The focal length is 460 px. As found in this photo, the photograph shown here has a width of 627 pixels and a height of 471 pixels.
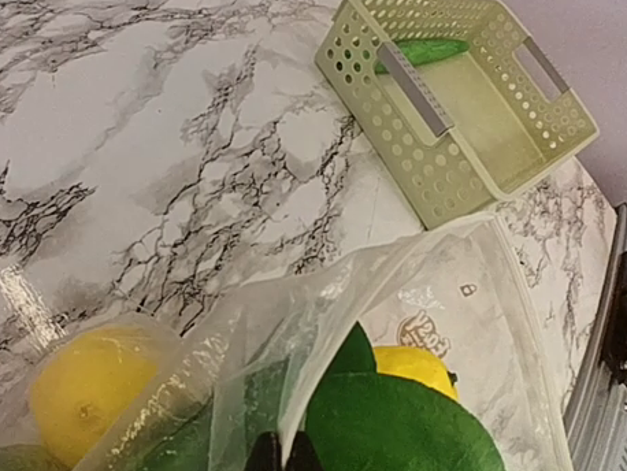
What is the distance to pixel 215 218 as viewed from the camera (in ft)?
0.938

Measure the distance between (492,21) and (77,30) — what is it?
47.1 centimetres

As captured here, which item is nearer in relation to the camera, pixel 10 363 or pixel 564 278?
pixel 10 363

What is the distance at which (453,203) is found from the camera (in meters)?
0.338

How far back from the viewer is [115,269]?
0.243 meters

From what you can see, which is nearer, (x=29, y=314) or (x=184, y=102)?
(x=29, y=314)

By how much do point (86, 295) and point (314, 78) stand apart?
262mm

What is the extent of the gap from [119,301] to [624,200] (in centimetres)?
70.1

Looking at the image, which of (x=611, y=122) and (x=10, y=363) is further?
(x=611, y=122)

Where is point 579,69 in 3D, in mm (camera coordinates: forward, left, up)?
(551, -381, 227)

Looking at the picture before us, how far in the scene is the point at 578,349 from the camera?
1.339ft

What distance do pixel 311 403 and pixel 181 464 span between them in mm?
49

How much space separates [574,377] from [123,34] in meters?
0.502

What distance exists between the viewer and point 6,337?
0.198 metres

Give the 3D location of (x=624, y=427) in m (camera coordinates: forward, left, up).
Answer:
(0.398, -0.341, -0.211)

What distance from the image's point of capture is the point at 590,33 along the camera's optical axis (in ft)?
1.691

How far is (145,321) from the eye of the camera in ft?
0.778

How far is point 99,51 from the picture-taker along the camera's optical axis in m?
0.295

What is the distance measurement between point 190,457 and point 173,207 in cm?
18.1

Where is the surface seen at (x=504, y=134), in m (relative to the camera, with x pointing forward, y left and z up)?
(0.501, -0.225, 0.114)

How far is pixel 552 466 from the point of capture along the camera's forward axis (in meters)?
0.310

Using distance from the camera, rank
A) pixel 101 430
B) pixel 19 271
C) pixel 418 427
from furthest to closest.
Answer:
pixel 19 271
pixel 101 430
pixel 418 427

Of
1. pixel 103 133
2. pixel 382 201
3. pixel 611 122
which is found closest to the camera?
pixel 103 133
